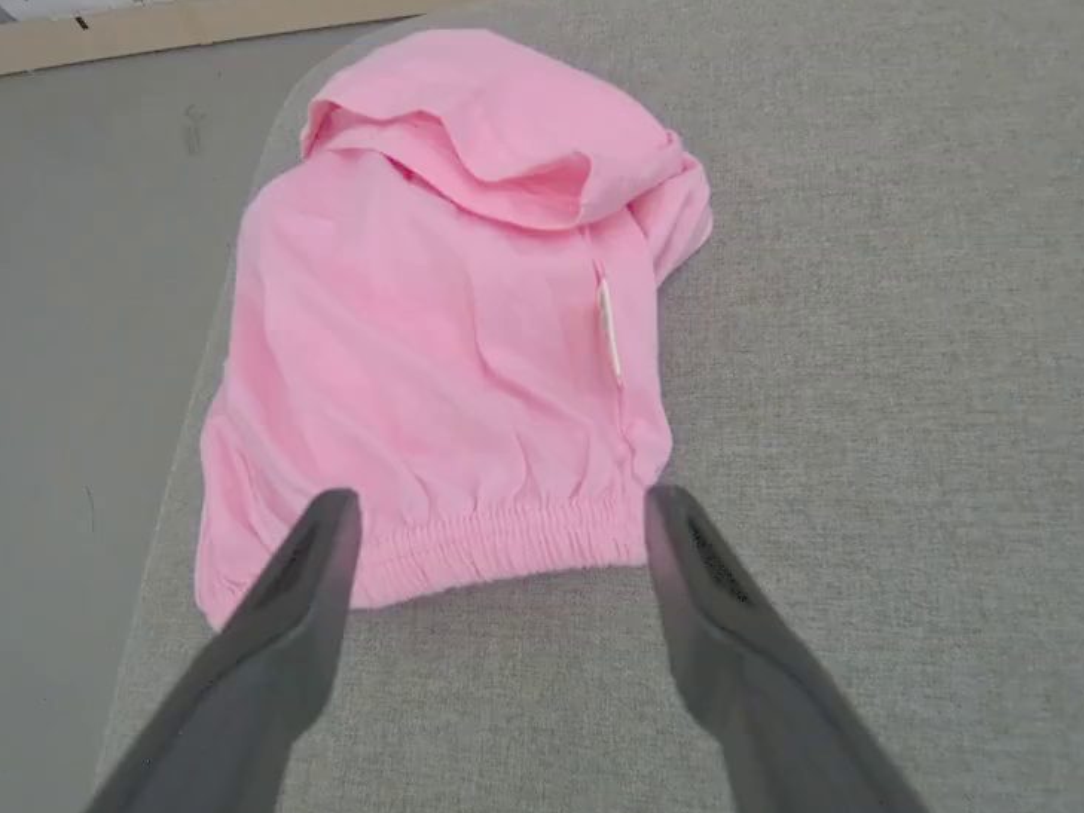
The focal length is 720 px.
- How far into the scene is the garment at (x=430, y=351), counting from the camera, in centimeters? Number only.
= 20.0
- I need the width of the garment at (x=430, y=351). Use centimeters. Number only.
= 13.0
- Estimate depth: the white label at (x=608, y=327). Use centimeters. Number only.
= 19.6
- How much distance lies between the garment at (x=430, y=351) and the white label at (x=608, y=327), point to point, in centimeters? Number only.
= 4.9
